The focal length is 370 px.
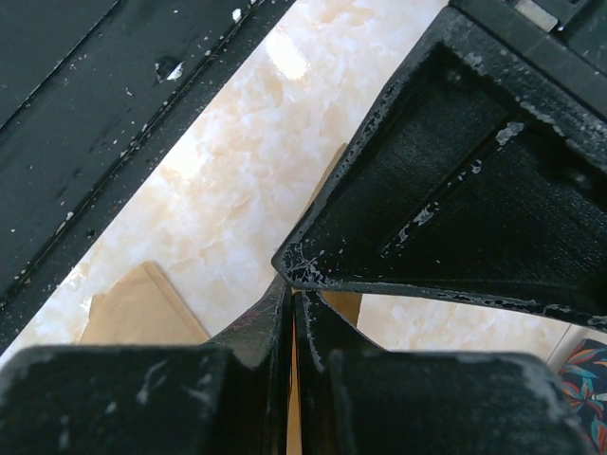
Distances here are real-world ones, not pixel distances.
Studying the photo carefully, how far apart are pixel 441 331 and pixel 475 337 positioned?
49 millimetres

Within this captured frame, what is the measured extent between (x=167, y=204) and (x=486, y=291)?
0.23 metres

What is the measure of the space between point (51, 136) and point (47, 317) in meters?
0.12

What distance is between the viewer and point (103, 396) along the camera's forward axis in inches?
1.24

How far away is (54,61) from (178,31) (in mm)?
81

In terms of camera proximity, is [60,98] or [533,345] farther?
[533,345]

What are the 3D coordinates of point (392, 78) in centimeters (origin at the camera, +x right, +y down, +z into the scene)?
(1.8, -3.1, 7.4)

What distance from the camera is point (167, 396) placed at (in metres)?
0.03

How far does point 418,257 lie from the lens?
93mm

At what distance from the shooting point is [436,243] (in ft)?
0.29

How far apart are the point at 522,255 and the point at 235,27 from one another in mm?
264

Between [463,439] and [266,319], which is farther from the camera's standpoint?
[266,319]

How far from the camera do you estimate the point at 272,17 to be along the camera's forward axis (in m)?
0.28

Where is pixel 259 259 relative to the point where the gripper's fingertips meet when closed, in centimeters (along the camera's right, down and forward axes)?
(-3.1, 0.3, 14.9)

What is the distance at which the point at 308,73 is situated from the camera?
0.30m

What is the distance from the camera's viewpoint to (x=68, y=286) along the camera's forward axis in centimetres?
25.1

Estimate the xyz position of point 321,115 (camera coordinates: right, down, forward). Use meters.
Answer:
(0.014, -0.095, 0.304)

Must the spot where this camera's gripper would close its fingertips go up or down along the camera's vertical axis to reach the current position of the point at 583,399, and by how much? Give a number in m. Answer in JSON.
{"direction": "down", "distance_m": 0.145}

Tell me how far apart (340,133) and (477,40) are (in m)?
0.25

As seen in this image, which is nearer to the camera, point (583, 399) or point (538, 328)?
point (583, 399)

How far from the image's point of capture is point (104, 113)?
0.25 m

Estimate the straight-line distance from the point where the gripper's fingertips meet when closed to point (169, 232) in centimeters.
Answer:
15.5

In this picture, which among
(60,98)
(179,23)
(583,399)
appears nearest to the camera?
(60,98)

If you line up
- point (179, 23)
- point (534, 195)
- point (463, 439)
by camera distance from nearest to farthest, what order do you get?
point (463, 439) < point (534, 195) < point (179, 23)

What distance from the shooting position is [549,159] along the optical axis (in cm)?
7.3

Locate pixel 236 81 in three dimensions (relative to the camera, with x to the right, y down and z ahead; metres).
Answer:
(-0.050, -0.112, 0.277)

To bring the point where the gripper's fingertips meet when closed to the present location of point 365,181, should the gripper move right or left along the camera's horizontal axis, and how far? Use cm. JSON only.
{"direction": "right", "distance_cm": 1.9}
